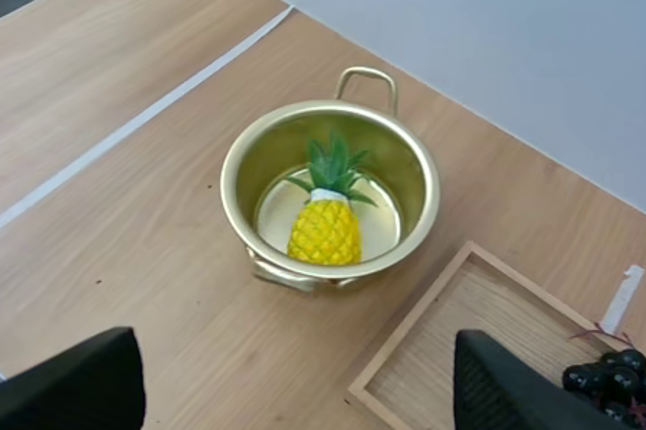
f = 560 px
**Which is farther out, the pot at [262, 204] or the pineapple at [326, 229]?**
The pot

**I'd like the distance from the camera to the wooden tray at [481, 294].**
45.2 centimeters

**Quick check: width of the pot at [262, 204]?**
16.1 centimeters

